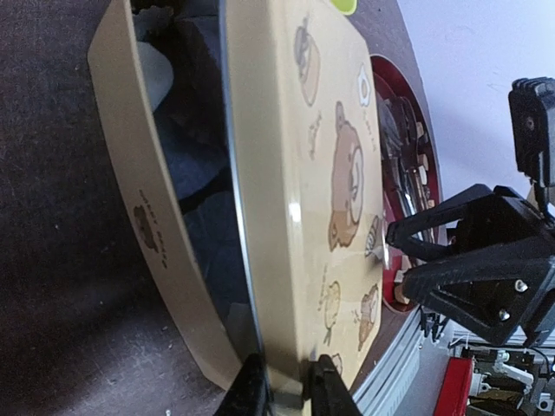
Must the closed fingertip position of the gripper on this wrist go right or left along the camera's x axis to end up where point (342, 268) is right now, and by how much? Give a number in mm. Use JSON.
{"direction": "right", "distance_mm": 20}

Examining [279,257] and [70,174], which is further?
[70,174]

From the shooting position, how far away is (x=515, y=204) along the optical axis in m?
0.143

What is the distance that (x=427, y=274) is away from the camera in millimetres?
126

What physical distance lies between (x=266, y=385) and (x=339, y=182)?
0.234 ft

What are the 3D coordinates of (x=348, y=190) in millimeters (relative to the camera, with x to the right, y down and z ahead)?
(23, -10, 105)

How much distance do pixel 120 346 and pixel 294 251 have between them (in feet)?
0.325

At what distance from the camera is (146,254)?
116 millimetres

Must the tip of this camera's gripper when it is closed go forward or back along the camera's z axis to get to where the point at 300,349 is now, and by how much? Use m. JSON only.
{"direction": "back", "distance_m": 0.019}

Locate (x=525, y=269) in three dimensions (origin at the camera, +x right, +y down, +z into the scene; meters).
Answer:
(0.114, 0.025, 0.105)

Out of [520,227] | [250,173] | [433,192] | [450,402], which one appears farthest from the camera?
[450,402]

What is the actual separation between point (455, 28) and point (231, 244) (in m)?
0.722

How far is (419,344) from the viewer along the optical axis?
404 mm

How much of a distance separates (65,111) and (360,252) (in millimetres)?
142

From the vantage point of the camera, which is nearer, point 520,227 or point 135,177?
point 135,177

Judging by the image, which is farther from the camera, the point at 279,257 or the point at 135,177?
the point at 135,177

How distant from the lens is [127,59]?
0.074 meters

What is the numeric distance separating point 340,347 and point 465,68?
67.9 centimetres

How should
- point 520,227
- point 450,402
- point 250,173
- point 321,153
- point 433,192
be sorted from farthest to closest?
point 450,402 → point 433,192 → point 520,227 → point 321,153 → point 250,173

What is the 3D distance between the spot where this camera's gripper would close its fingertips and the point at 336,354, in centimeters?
2.5

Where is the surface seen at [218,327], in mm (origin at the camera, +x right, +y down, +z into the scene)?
(-24, 39, 97)

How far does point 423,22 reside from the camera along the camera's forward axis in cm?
53.5

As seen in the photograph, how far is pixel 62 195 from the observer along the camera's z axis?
0.308 ft

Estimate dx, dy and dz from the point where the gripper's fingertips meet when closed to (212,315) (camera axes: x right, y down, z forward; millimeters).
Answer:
(-27, -18, 4)

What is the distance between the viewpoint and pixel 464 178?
23.26 inches

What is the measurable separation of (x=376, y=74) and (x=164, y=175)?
327 millimetres

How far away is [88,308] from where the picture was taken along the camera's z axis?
3.88 inches
